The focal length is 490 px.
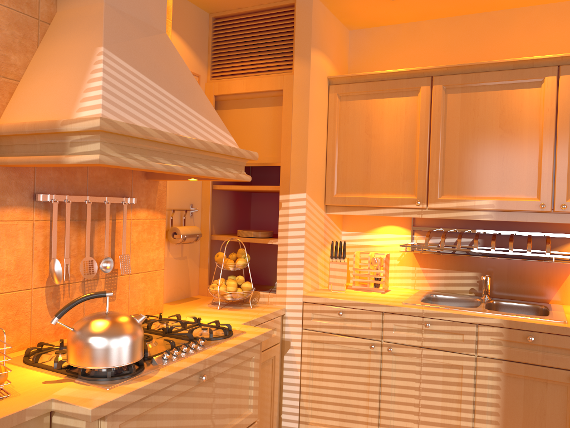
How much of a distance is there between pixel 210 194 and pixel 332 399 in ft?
4.47

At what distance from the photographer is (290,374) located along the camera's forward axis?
2.75 meters

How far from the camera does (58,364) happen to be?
1583 millimetres

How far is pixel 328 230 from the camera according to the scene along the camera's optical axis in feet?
9.90

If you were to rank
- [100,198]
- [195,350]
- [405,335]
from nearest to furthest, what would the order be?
[195,350]
[100,198]
[405,335]

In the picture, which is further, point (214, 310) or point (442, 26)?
point (442, 26)

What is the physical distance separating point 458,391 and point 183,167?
65.8 inches

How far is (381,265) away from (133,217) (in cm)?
145

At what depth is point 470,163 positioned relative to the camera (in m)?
2.59

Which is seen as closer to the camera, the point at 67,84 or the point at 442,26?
the point at 67,84

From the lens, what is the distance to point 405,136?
274 centimetres

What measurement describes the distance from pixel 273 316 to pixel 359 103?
130 centimetres

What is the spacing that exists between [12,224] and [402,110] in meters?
2.00

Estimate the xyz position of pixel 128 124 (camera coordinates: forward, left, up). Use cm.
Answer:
(150, 48, 27)

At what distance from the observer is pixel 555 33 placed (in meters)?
2.70

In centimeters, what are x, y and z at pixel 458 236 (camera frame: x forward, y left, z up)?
(268, -94, -12)

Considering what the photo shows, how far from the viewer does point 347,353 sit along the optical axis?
261 cm

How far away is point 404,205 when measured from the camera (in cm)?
273

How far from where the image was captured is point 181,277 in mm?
2871

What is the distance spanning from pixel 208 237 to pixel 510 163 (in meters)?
1.73

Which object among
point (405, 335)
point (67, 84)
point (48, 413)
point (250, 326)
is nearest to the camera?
point (48, 413)

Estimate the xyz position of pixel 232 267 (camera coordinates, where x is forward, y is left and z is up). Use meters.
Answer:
(2.69, 0.29, -0.29)

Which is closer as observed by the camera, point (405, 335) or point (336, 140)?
point (405, 335)
